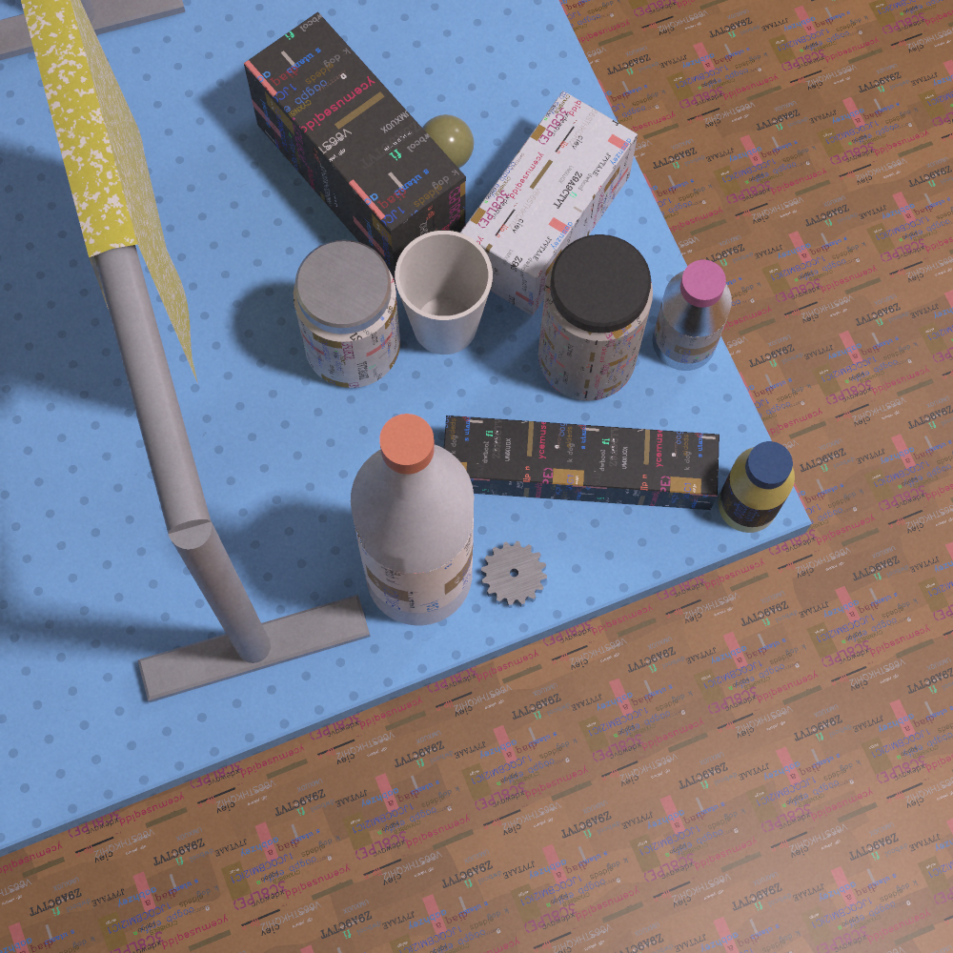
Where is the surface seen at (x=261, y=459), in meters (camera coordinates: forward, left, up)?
(1.291, 0.157, 0.012)

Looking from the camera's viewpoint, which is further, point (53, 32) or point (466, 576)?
point (466, 576)

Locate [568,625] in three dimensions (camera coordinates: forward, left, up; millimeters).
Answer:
(1274, -66, -107)

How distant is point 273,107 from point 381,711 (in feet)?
3.413

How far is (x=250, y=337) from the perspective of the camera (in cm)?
132.0

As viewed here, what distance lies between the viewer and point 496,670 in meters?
2.187

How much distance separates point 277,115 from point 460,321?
21.6 centimetres

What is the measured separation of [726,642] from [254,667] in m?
1.074

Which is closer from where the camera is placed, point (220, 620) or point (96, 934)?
point (220, 620)

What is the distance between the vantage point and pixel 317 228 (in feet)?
4.419

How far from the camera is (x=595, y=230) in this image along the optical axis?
4.423ft

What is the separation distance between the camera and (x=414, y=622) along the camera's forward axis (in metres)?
1.247

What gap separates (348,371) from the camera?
4.164 feet

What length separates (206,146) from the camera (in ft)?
4.484

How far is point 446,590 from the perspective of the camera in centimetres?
117.9

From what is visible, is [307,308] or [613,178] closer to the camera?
[307,308]

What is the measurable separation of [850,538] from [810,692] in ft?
0.674
